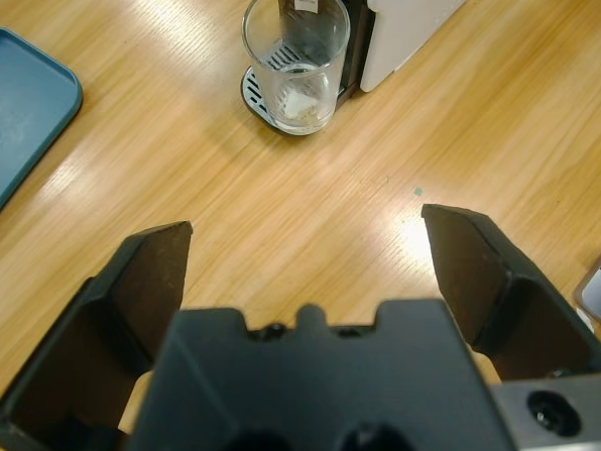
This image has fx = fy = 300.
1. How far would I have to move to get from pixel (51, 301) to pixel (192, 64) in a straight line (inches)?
10.8
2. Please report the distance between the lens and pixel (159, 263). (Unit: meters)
0.097
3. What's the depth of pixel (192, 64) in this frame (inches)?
12.9
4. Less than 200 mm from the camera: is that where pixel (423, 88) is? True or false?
False
